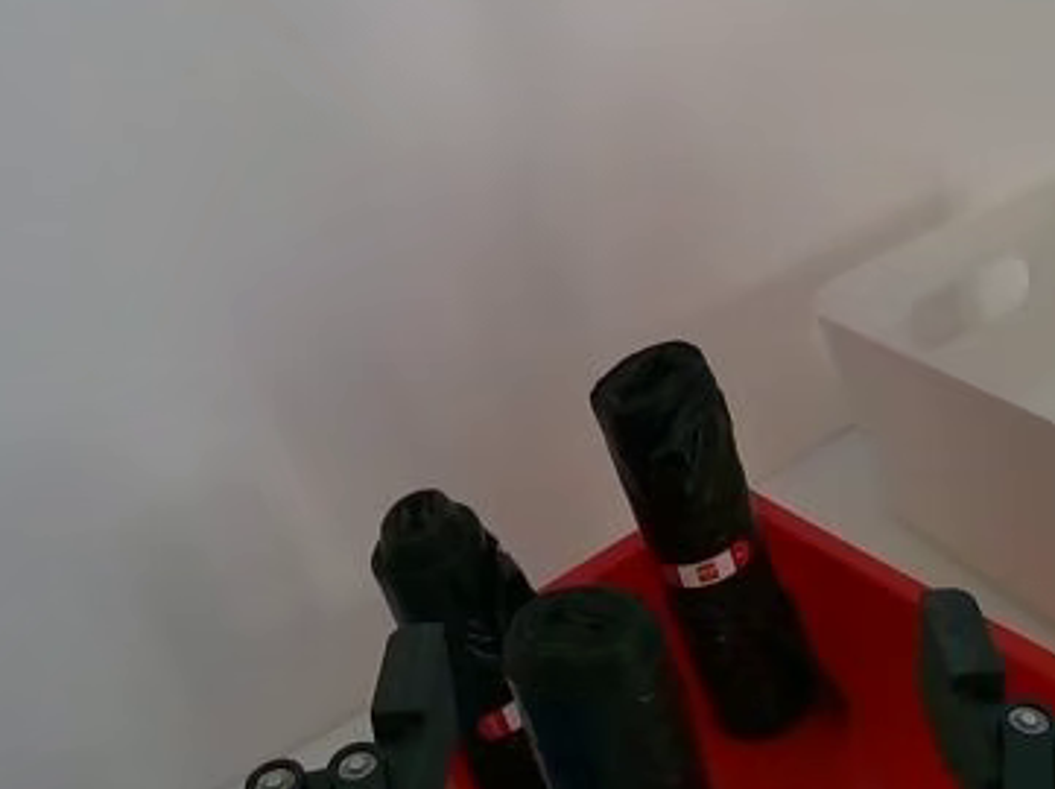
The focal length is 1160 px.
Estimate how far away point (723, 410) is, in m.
0.416
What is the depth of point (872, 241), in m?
0.648
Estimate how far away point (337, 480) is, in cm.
52.5
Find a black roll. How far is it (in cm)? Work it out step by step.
Position in the image: (661, 407)
Endpoints: (657, 561), (755, 523)
Size in the image = sqrt((755 - 657)**2 + (561 - 523)**2) = 105 px
Real size ~ 3.9 cm
Depth = focal length * real size / size in the image = 1160 * 3.9 / 105 = 43.1 cm
